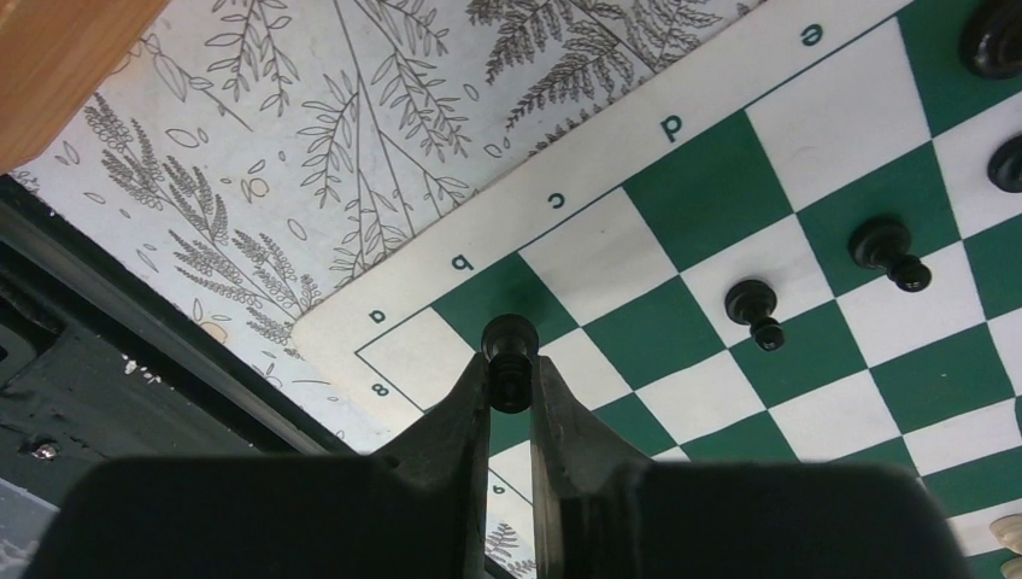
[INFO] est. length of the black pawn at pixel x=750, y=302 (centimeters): 2.2
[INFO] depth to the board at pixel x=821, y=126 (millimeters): 138
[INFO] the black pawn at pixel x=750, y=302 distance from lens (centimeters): 16.3
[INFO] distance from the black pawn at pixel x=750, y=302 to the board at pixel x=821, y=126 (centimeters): 5.4
